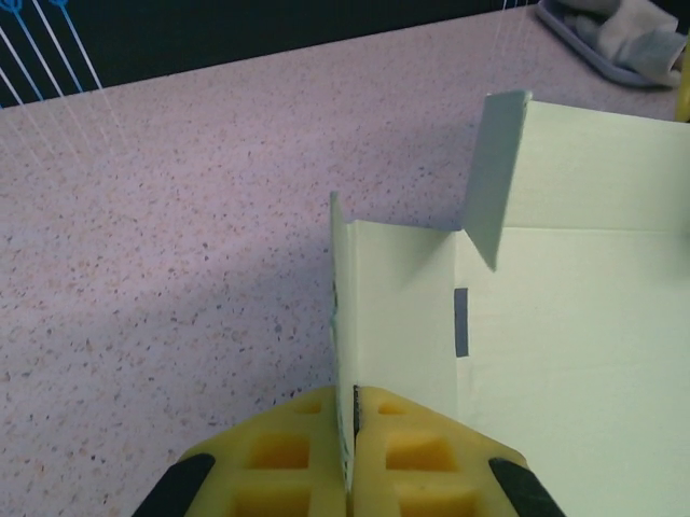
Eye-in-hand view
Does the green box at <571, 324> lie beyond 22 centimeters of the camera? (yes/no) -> No.
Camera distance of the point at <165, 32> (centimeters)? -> 41.7 centimeters.
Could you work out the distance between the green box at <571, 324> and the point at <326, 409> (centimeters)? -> 10.3 centimeters.
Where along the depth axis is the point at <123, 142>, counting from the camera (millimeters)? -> 359 millimeters.
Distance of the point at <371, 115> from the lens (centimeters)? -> 37.7 centimeters.
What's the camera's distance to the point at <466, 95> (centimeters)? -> 39.8 centimeters.
